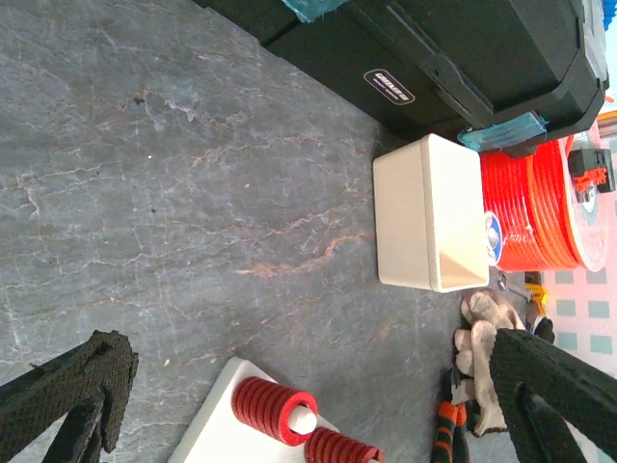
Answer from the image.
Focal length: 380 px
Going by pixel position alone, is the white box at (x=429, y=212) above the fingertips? Yes.
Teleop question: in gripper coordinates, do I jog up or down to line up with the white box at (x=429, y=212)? Down.
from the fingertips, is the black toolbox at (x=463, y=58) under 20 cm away No.
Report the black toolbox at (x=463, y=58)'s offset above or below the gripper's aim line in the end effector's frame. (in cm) Up by 7.1 cm.
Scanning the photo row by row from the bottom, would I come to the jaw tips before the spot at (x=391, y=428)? No.
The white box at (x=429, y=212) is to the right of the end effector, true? Yes.
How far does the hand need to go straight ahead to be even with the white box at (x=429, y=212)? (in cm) Approximately 24.7 cm.
